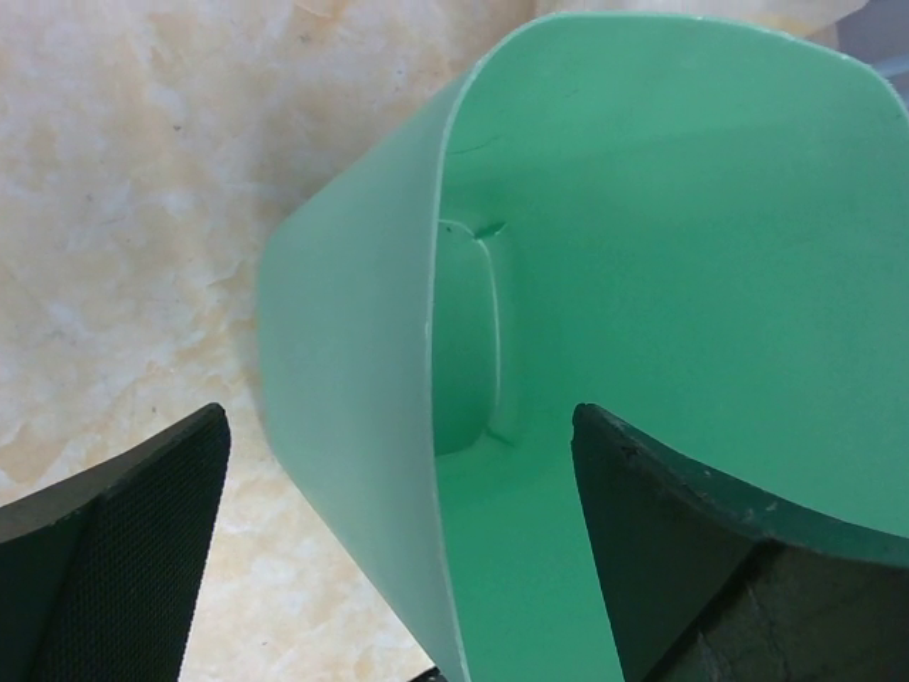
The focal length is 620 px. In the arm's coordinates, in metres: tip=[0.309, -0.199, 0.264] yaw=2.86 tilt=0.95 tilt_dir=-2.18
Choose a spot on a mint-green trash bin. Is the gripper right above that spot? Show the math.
Mint-green trash bin: pixel (627, 237)
Going straight down, the gripper lands at: (400, 420)
Offset right in the picture ≈ 0.187 m
Offset up in the picture ≈ 0.078 m
Picture right, in the arm's axes = (cos(yaw), sin(yaw)) = (cos(2.86), sin(2.86)) = (-0.961, 0.278)
Picture up, in the arm's axes = (-sin(yaw), cos(yaw)) = (-0.278, -0.961)
Move = offset right * picture right + offset up * picture up = 0.187 * (-0.961, 0.278) + 0.078 * (-0.278, -0.961) = (-0.201, -0.023) m
New position = tip + move = (0.309, -0.199) + (-0.201, -0.023) = (0.108, -0.222) m
Distance to move = sqrt((-0.201)^2 + (-0.023)^2) = 0.202 m
Lined up (within 0.02 m)? 0.202 >= 0.02, so no
